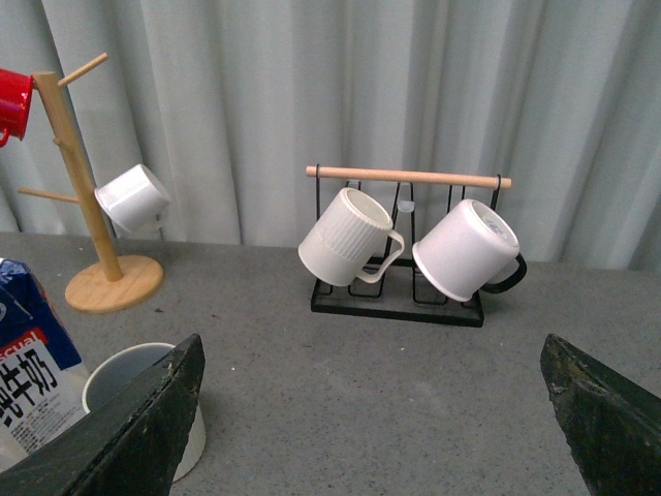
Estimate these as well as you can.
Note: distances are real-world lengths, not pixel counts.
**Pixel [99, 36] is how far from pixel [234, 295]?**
38.7 centimeters

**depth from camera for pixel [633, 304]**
56.3 centimeters

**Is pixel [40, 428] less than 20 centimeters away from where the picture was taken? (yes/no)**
No

